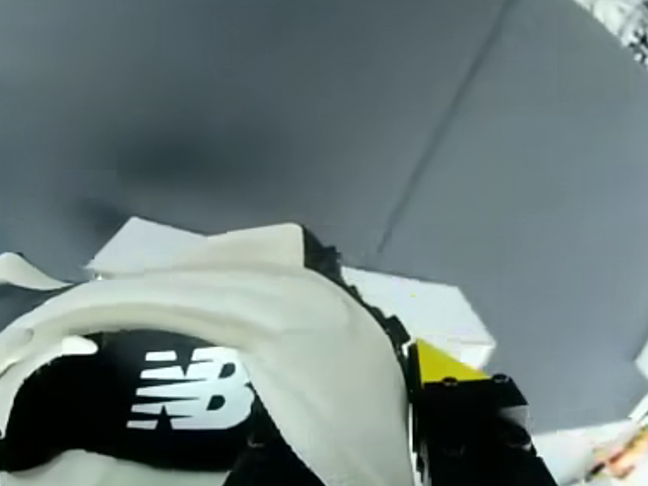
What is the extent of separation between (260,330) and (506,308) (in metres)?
0.429

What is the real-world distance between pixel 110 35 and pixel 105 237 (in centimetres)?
20.9

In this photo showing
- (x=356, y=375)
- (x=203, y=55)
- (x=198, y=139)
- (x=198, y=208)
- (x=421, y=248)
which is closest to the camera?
(x=356, y=375)

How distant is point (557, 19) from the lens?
0.262 metres

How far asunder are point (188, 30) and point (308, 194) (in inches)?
7.62

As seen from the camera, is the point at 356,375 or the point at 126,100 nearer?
the point at 356,375

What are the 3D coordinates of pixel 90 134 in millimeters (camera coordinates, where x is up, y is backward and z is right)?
(99, -303, -244)

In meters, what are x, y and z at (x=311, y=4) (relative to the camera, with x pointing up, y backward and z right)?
(0.201, -0.262, -0.019)

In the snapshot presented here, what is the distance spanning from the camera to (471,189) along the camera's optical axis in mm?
348

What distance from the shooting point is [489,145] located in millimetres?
326

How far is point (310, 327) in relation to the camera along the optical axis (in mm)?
89

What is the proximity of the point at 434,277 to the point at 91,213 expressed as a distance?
0.391 meters

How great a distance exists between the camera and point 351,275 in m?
0.371

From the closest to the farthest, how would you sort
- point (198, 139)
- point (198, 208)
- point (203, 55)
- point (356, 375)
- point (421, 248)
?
point (356, 375)
point (203, 55)
point (198, 139)
point (198, 208)
point (421, 248)

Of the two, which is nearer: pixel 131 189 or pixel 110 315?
pixel 110 315

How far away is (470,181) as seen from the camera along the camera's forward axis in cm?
34.4

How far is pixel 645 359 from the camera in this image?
1.726ft

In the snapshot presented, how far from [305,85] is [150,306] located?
0.840 feet

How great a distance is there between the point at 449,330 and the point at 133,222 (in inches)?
13.03

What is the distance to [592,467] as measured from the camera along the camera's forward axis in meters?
2.758

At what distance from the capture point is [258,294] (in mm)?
93

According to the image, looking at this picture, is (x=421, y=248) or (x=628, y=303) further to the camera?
(x=628, y=303)

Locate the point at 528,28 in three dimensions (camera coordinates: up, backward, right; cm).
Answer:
(21.2, -26.8, 19.3)
